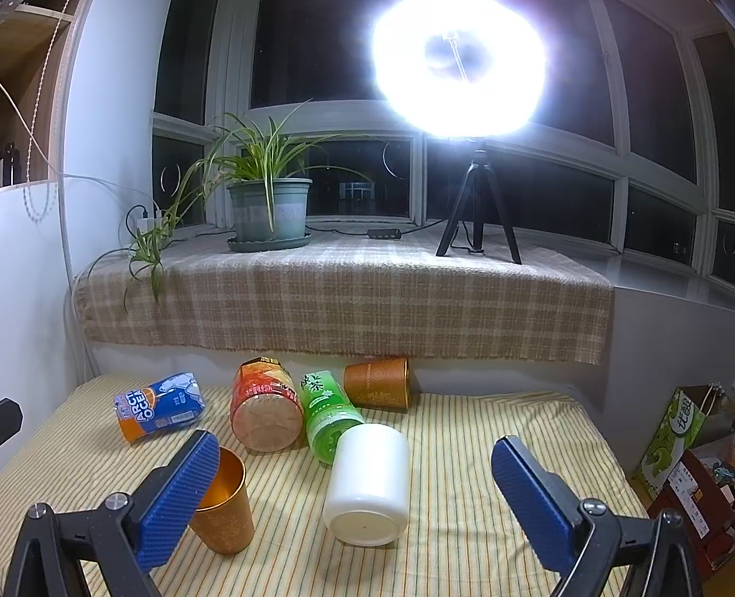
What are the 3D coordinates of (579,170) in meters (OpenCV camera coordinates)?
(0.867, -0.549, 1.071)

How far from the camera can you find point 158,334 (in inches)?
18.29

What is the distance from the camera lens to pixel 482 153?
0.457 meters

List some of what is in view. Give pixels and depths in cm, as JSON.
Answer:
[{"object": "green bottle", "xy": [330, 415], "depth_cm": 31.9}, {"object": "blue can", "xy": [157, 404], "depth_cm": 33.6}, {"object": "red jar", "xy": [264, 406], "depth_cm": 32.3}, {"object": "white jar", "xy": [368, 482], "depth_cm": 22.9}]

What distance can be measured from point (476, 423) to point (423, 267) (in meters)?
0.217

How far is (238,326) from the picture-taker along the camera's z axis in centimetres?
45.4

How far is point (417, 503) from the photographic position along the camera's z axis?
276 millimetres

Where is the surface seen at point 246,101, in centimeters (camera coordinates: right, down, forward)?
(-43.9, -76.2, 102.3)

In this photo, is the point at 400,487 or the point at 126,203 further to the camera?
the point at 126,203

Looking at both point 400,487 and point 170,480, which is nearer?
point 170,480

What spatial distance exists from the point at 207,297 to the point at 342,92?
980mm

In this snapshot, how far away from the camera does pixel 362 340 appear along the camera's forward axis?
1.488 ft

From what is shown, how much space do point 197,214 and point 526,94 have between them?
3.616 feet

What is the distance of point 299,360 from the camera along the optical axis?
1.535 feet

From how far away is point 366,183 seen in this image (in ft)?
3.820

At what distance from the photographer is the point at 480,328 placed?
0.437 meters

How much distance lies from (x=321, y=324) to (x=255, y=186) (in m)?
0.250

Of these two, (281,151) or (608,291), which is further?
(281,151)
